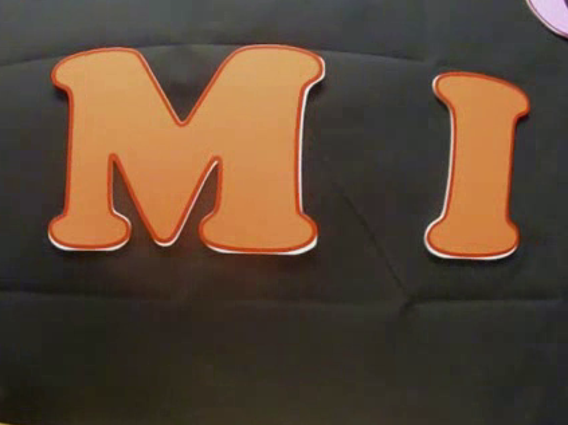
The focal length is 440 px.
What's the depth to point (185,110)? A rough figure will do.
63 centimetres
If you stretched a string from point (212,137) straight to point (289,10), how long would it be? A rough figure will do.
27 centimetres
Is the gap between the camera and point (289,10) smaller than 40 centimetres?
Nope
